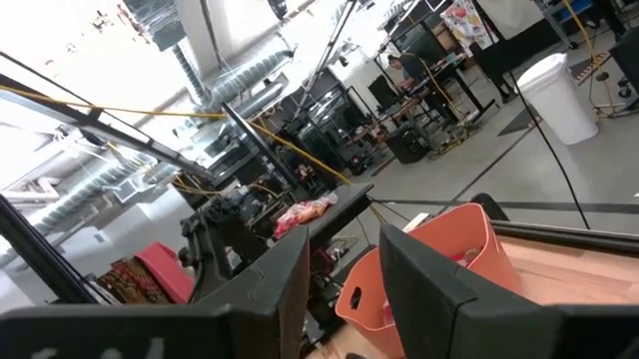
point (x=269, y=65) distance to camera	4.57m
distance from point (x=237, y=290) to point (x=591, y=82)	3.65m
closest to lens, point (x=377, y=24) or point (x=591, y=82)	point (x=591, y=82)
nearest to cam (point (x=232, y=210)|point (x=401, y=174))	point (x=232, y=210)
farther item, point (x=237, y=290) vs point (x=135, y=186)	point (x=135, y=186)
